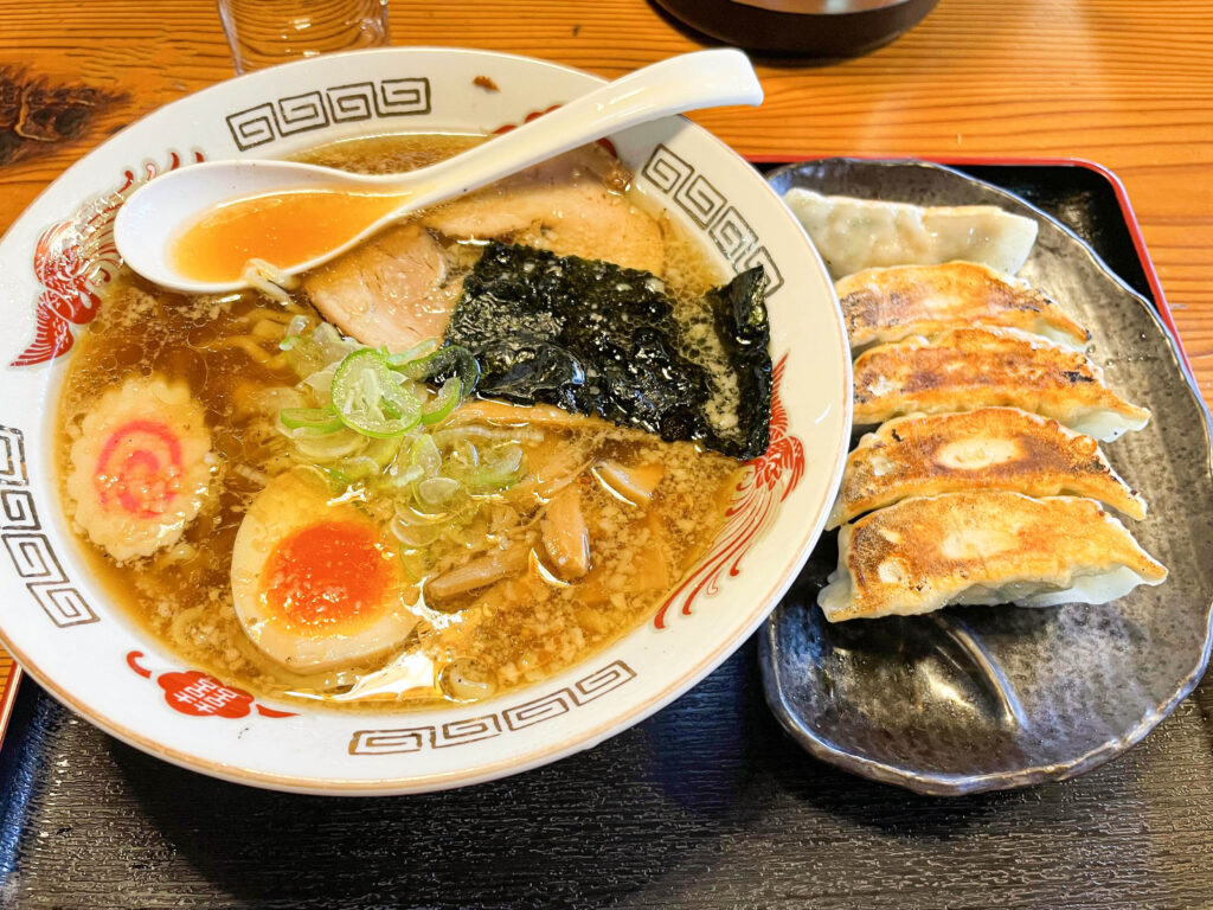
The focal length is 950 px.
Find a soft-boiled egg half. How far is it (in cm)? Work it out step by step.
Location: (316, 578)
Endpoints: (261, 492), (370, 657)
Size in pixels = √((370 − 261)² + (657 − 492)²) = 198 px
Real size ≈ 4.6 cm
Depth = focal length × real size ÷ size in pixels = 950 × 4.6 ÷ 198 = 22.1 cm
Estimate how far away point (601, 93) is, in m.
0.27
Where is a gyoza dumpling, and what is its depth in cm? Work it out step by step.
Location: (982, 555)
Endpoints: (840, 564), (1157, 562)
Size in pixels = √((1157 − 840)² + (564 − 562)²) = 317 px
Real size ≈ 8.1 cm
Depth = focal length × real size ÷ size in pixels = 950 × 8.1 ÷ 317 = 24.3 cm
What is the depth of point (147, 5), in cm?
36.3
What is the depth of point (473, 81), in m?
0.28
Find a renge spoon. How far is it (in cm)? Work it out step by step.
Location: (396, 194)
Endpoints: (119, 252), (755, 78)
Size in pixels = √((755 − 119)² + (252 − 78)²) = 659 px
Real size ≈ 18.7 cm
Depth = focal length × real size ÷ size in pixels = 950 × 18.7 ÷ 659 = 27.0 cm
